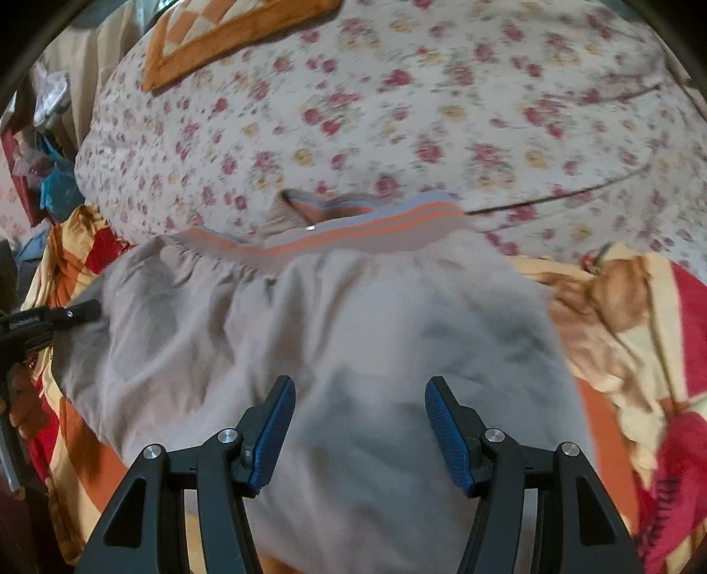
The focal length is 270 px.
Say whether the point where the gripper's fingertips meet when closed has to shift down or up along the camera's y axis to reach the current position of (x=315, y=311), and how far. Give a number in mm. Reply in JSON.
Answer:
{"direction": "up", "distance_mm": 37}

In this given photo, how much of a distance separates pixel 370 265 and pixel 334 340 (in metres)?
0.072

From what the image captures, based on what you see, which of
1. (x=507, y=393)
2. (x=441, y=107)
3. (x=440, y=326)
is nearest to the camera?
(x=507, y=393)

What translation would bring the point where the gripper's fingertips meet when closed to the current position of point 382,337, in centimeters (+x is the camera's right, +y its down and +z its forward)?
(1.6, -2.1, 4.2)

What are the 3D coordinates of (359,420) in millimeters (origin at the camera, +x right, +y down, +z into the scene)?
(2, 58, 139)

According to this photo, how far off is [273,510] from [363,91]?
39.1 cm

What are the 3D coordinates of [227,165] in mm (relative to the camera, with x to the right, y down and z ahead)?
(-176, -201, 305)

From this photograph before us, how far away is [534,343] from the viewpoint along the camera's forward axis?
0.138 meters

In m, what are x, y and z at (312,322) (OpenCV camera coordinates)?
(-0.031, 0.008, 0.194)

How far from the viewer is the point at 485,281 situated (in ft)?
0.580

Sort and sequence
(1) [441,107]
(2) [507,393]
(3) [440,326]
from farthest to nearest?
(1) [441,107], (3) [440,326], (2) [507,393]

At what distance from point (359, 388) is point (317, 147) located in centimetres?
26.2

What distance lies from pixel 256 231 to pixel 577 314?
394mm

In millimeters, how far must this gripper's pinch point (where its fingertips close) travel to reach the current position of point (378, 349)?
42

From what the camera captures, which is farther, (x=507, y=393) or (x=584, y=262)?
(x=584, y=262)

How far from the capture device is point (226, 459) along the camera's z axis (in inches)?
2.45

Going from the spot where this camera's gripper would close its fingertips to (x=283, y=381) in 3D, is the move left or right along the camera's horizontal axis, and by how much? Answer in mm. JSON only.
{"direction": "left", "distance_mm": 32}

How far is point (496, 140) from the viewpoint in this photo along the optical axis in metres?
0.216

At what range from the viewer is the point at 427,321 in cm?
17.4

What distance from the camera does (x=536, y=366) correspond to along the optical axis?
13.1cm

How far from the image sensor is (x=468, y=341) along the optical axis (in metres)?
0.160

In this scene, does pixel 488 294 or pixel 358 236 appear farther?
pixel 358 236

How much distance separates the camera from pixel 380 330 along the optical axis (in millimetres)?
175

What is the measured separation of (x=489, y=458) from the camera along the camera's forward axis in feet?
0.211

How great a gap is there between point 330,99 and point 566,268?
0.334 meters

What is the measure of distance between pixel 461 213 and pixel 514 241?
0.297 ft

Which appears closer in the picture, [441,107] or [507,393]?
[507,393]
